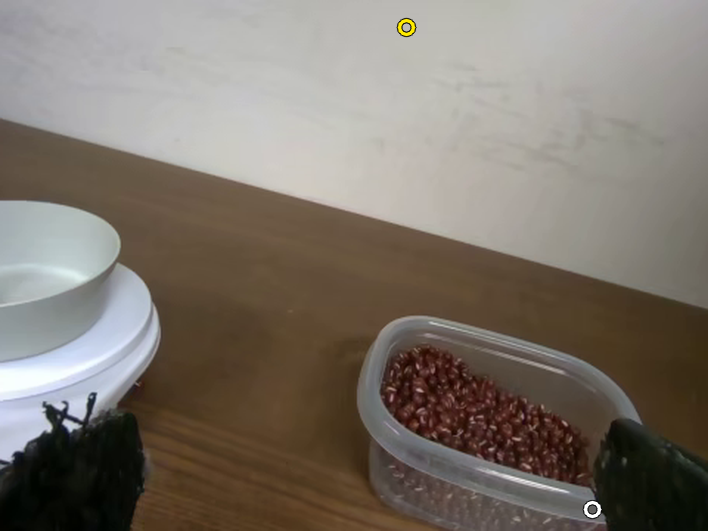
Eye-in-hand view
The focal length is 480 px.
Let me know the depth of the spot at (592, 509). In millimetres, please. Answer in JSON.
{"result_mm": 216}
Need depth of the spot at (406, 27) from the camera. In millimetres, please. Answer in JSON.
{"result_mm": 536}
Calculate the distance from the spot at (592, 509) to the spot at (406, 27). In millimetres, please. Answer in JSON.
{"result_mm": 501}
